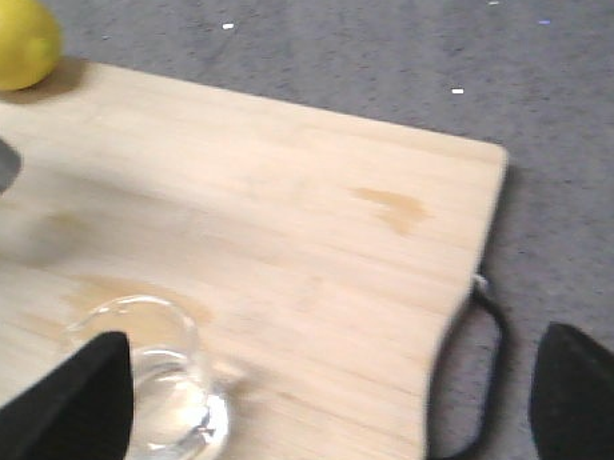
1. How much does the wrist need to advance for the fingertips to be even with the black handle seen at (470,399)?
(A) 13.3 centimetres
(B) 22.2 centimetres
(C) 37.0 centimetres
A
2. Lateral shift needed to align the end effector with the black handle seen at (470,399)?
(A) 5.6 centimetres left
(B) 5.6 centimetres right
B
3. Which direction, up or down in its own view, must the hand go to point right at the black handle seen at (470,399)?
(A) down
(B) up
A
